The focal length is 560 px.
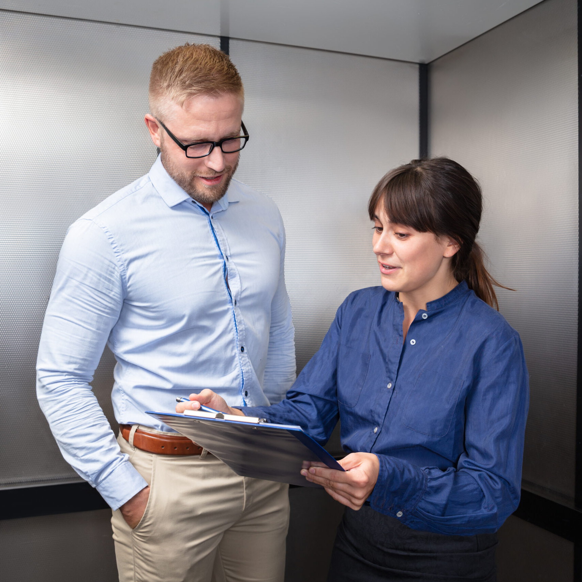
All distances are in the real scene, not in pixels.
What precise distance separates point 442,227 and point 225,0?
1.12 metres

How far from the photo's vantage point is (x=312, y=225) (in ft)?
7.64

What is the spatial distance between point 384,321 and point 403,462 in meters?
0.38

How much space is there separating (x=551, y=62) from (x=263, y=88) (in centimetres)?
104

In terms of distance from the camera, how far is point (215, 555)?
1.64 metres

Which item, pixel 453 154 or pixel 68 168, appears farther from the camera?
pixel 453 154

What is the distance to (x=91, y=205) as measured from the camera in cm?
204

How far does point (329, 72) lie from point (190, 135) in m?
1.14

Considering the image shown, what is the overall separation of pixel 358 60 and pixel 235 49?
529 millimetres

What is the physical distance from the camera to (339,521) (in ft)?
7.86

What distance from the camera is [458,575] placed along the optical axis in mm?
1229

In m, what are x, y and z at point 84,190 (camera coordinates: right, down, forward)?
(-0.75, -0.36, 2.02)

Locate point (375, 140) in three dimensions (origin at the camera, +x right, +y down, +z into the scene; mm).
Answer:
(362, -647, 2404)

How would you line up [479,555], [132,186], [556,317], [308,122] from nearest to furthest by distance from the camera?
1. [479,555]
2. [132,186]
3. [556,317]
4. [308,122]

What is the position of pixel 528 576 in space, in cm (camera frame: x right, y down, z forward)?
(84, 101, 199)

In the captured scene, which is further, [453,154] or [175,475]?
[453,154]

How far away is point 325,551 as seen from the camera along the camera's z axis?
94.8 inches

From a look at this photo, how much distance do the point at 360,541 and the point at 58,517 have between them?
50.5 inches

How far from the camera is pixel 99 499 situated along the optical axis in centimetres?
205

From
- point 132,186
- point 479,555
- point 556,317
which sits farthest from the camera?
point 556,317

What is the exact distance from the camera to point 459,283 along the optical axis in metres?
1.37

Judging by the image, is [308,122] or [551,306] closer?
[551,306]

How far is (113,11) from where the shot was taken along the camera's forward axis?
1.92 metres
